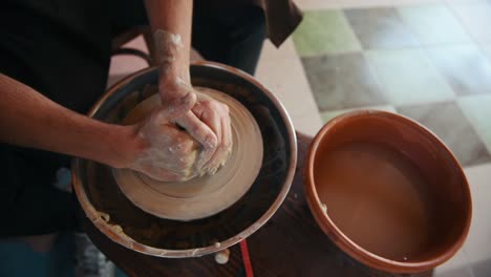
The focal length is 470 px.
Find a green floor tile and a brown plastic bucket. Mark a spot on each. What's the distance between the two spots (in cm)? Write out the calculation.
Green floor tile: at (408, 77), depth ≈ 165.2 cm
Brown plastic bucket: at (388, 192), depth ≈ 79.2 cm
Offset in the image plane ≈ 45.5 cm
Depth offset = 165.2 − 79.2 = 86.0 cm
Straight-line distance = √(offset in the image plane² + depth offset²) = √(45.5² + 86.0²) = 97.3 cm
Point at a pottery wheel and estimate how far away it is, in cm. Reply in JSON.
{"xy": [207, 185], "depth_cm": 79.7}
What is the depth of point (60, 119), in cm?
72.9
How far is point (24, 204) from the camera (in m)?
0.889
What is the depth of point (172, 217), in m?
0.761
